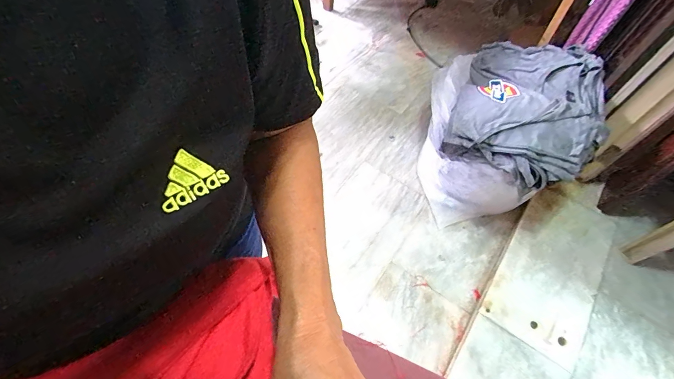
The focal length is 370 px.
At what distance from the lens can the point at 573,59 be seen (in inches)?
47.22

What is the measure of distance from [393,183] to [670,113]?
0.868 meters

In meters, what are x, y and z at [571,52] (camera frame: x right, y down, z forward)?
(0.797, -0.468, 1.247)

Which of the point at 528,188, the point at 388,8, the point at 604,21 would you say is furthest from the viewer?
the point at 388,8

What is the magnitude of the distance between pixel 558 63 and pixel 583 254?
670 millimetres

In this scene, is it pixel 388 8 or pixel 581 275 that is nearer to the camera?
pixel 581 275

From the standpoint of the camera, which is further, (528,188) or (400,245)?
(400,245)

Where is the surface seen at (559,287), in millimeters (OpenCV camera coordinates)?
(736, 325, 1211)

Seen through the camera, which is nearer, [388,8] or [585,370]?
[585,370]

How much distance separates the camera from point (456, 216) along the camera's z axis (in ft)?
4.403

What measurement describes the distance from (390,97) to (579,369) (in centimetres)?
119.7

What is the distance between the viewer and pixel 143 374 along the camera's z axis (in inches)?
10.23

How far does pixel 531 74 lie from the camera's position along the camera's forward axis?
48.54 inches

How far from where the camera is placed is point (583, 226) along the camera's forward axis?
1329 millimetres

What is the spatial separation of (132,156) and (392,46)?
5.816 ft

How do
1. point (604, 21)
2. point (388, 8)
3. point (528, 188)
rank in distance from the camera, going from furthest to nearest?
point (388, 8) > point (604, 21) > point (528, 188)

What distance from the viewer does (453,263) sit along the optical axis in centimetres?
124.9

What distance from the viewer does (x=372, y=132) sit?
157.8cm

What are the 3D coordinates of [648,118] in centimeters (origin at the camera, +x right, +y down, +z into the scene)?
(95.3, -21.8, 112.2)

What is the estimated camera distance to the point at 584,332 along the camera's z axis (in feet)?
3.716

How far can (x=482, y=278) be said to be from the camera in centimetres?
125.8

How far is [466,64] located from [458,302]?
84.6 cm

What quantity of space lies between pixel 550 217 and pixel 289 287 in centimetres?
138.1
